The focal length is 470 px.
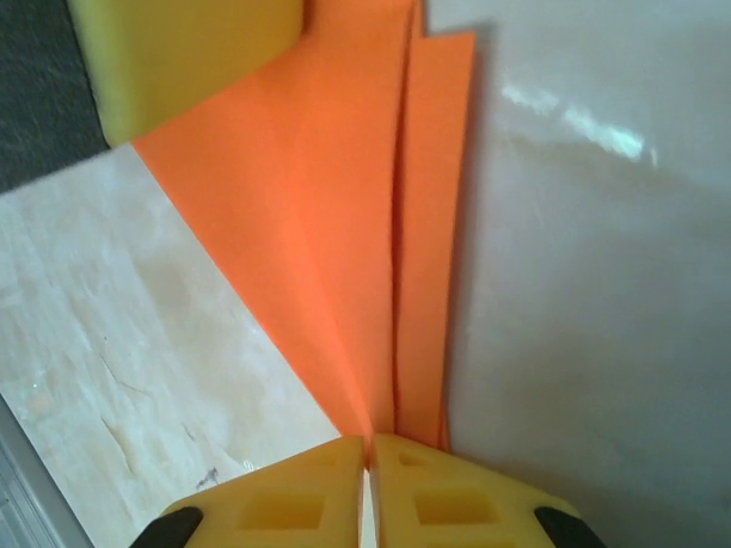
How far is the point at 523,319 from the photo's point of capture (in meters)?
0.07

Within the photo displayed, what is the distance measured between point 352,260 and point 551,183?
0.04 metres

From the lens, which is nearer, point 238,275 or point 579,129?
point 579,129

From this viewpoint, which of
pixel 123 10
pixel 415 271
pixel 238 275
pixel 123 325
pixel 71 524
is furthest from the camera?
pixel 71 524

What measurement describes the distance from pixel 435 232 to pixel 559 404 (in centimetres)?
3.2

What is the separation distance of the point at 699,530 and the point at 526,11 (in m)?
0.07

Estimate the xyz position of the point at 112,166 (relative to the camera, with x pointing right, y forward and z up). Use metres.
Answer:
(-0.073, 0.136, 0.031)

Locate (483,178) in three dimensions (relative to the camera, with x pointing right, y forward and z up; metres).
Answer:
(0.018, 0.070, 0.014)

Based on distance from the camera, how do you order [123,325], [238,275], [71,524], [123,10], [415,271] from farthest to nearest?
1. [71,524]
2. [123,325]
3. [238,275]
4. [415,271]
5. [123,10]

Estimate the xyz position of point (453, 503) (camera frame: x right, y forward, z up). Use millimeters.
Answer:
(13, 70, -35)

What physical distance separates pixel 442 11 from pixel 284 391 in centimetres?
8.2

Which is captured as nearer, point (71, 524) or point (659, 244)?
point (659, 244)

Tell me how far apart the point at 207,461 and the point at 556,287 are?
0.374 feet

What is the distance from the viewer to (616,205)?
6.0 cm

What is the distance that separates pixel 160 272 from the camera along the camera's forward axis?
0.13 metres

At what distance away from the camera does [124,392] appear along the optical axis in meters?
0.16

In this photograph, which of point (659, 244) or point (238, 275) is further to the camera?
point (238, 275)

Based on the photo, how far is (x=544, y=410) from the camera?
7.1cm

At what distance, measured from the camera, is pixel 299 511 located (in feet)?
0.23

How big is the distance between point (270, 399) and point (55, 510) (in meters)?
0.22

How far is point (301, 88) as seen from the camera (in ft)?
0.27

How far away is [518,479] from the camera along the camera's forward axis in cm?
7.6

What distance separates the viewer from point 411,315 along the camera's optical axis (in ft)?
0.26
